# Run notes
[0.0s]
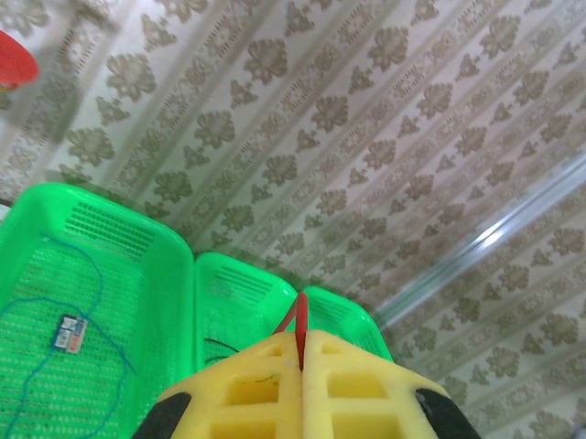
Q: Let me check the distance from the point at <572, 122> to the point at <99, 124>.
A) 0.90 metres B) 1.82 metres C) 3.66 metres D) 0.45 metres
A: A
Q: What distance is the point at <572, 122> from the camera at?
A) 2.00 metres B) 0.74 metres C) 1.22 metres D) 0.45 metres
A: B
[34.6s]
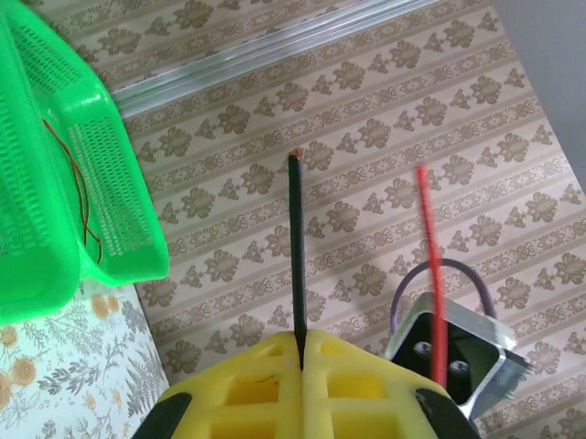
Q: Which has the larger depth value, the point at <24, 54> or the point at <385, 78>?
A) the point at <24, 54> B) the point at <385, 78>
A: B
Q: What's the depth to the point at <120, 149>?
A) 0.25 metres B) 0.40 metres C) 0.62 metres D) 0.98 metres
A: C
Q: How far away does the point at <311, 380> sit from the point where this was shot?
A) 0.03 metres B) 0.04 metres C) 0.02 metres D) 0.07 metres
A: D
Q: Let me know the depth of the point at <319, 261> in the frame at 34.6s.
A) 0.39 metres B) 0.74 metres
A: B
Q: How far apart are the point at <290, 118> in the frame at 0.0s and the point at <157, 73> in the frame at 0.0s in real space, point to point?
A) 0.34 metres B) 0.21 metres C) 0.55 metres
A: B
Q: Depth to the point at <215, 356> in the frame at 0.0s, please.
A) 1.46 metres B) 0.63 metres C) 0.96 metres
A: B
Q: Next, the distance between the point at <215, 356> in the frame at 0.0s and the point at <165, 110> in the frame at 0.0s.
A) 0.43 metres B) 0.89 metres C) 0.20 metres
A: A
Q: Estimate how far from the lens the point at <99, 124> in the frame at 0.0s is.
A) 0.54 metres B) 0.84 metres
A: A
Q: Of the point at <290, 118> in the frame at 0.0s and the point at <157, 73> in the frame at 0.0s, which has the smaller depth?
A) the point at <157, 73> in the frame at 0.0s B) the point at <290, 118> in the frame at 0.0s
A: A
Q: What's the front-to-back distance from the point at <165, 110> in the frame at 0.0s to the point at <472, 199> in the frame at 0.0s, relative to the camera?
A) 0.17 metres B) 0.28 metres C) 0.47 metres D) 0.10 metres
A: B
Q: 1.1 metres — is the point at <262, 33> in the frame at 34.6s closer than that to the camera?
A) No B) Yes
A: B
